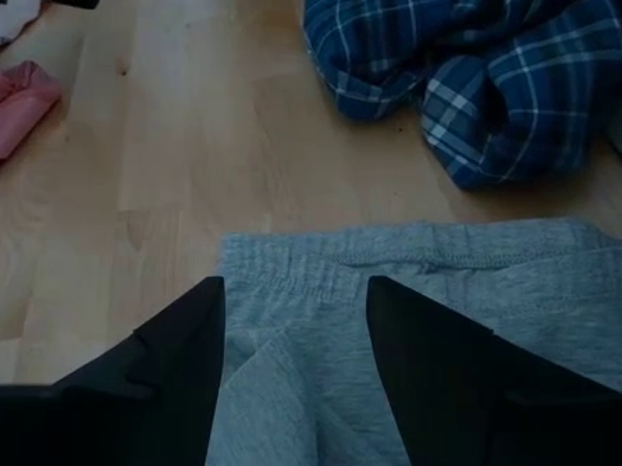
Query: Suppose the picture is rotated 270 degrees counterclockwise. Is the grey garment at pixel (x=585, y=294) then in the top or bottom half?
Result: bottom
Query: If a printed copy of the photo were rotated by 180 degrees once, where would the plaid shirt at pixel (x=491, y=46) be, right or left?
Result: left
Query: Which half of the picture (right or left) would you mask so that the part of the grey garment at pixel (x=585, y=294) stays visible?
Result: left
